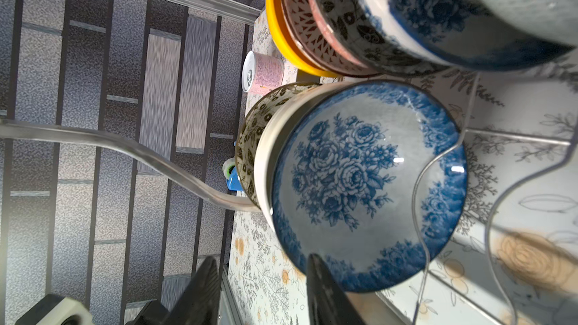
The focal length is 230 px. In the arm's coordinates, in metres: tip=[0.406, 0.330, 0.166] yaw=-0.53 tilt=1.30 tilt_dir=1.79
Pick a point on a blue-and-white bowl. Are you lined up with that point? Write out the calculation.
Blue-and-white bowl: pixel (367, 187)
Spot straight below the gripper: (475, 252)
Error right in the image ≈ -0.036 m
Error up in the image ≈ 0.042 m
Image right, in the arm's axes = (cos(yaw), sin(yaw)) = (cos(-0.53), sin(-0.53)) = (0.863, -0.506)
Image up, in the arm's axes = (-sin(yaw), cos(yaw)) = (0.506, 0.863)
Move = error right * image right + error up * image up = -0.036 * (0.863, -0.506) + 0.042 * (0.506, 0.863) = (-0.010, 0.054) m
Goal = tip + move = (0.406, 0.330) + (-0.010, 0.054) = (0.396, 0.384) m
Length of the move = sqrt((-0.010)^2 + 0.054^2) = 0.055 m
Lined up (within 0.02 m)? 0.055 >= 0.02, so no
